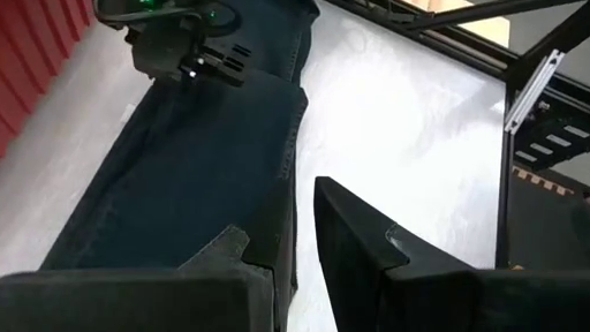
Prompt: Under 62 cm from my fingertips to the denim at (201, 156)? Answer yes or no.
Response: yes

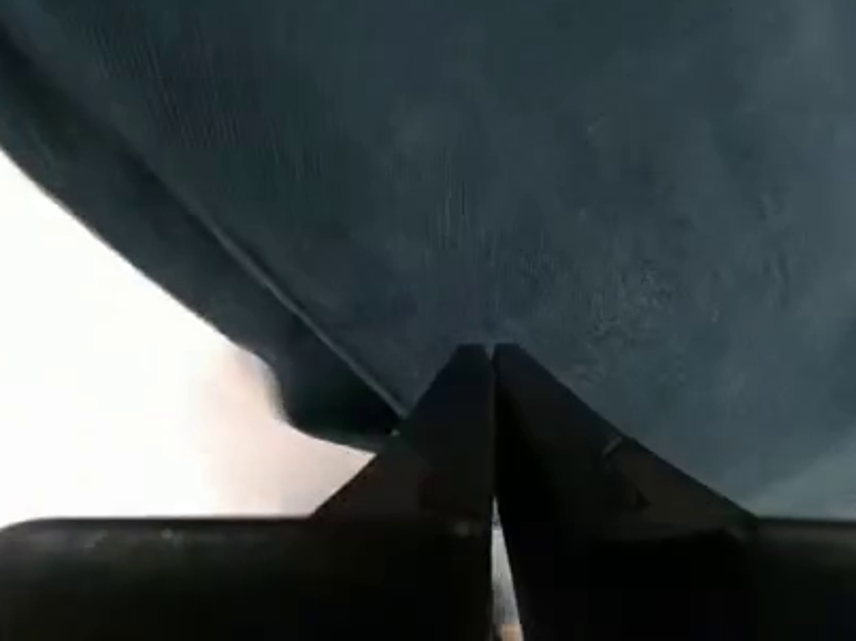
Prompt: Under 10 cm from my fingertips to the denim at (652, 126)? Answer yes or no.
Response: yes

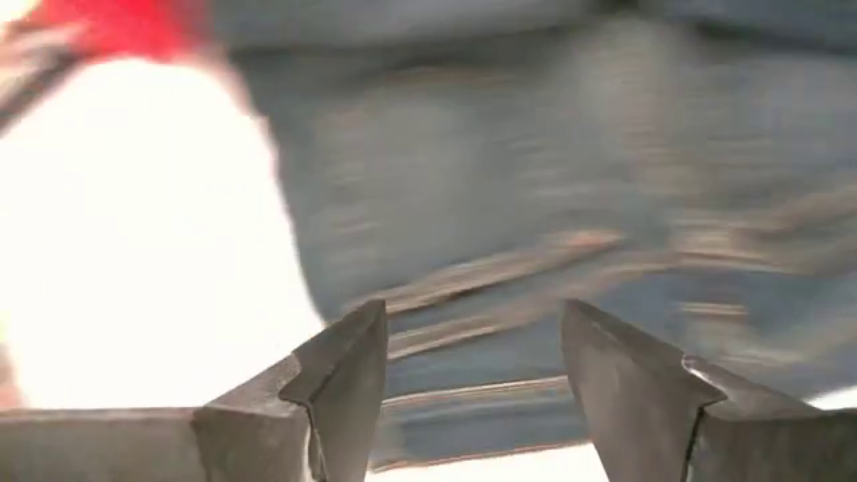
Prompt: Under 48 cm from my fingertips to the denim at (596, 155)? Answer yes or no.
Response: yes

